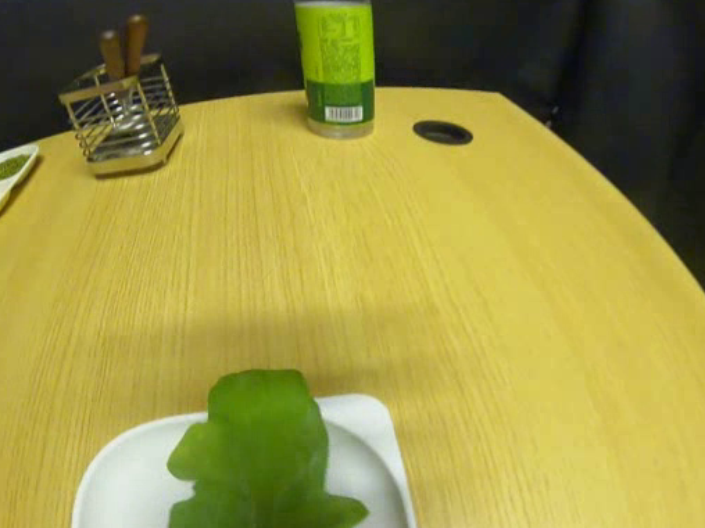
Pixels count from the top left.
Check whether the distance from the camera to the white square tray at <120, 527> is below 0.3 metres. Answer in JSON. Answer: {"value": true}
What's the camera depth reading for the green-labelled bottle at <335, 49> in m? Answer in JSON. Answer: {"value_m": 0.358}
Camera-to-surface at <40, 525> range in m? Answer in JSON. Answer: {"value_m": 0.138}
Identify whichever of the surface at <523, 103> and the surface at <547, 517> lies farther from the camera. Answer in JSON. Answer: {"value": "surface at <523, 103>"}
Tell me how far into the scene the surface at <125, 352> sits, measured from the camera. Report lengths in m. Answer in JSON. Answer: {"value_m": 0.227}
